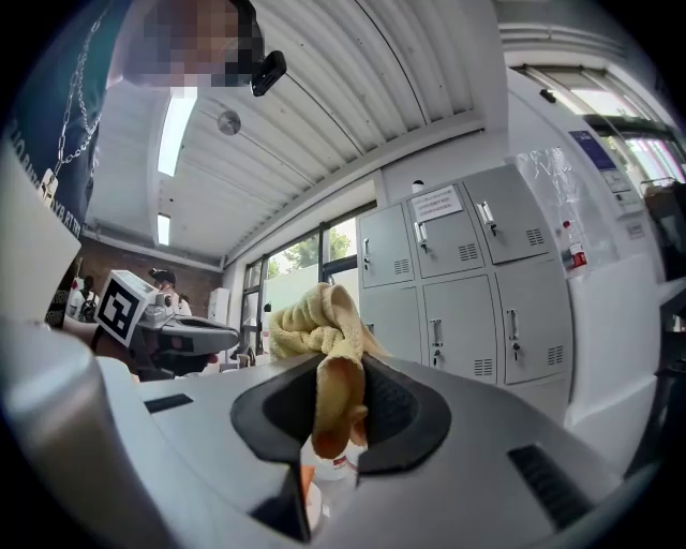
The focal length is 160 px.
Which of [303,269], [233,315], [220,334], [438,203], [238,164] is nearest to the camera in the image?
[220,334]

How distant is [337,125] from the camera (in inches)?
49.49

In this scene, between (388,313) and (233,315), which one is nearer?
(388,313)

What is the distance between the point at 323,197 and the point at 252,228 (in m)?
1.77

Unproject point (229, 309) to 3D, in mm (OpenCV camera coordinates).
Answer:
(-2641, 855, 3196)

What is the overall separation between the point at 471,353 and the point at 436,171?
4.664 feet

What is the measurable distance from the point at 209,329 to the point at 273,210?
2683 millimetres

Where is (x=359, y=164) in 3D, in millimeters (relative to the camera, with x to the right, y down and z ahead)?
(159, -1179, 1575)

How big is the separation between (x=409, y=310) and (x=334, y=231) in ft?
5.92

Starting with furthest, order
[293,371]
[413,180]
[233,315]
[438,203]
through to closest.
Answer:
1. [233,315]
2. [413,180]
3. [438,203]
4. [293,371]

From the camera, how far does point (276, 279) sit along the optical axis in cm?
287.3

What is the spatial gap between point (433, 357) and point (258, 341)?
3099mm

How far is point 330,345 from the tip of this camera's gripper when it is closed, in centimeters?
1.3

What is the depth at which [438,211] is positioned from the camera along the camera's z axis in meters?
0.67

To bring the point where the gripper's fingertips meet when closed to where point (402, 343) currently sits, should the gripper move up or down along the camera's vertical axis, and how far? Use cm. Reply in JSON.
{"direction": "down", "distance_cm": 25.8}

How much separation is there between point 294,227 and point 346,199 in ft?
3.17

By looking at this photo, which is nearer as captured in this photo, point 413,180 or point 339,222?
point 413,180

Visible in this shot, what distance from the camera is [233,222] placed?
256.5 cm

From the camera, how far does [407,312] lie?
667 millimetres

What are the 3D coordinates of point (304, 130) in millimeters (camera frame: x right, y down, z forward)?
(-399, -1411, 1275)

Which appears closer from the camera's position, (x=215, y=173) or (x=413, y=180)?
(x=413, y=180)

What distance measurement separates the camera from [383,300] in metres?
0.75

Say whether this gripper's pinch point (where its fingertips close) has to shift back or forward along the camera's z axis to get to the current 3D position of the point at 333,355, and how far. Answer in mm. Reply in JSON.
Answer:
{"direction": "back", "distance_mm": 28}

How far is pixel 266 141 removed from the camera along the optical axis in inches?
51.70

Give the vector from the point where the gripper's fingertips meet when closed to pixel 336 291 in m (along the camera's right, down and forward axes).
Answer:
(0.001, -0.040, 0.003)

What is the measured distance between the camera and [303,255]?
2.52 metres

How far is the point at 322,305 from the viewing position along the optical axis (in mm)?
108
